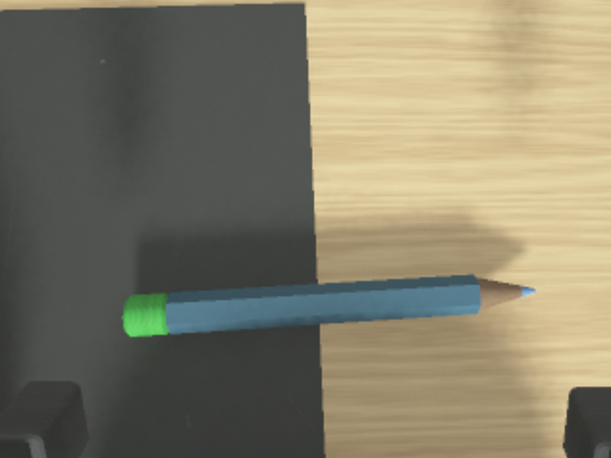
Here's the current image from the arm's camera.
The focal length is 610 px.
Q1. If the end effector travels 0.8 inches straight along where it's pointed, does it stop short of the pencil? Yes or no?
A1. yes

Q2. From where this photo was taken, how far away is the point at (214, 162) (inches)? Round it.
A2. approx. 7 inches

Q3. Tell me whether the point at (214, 162) sits left of the fingers. Yes or no?
A3. yes

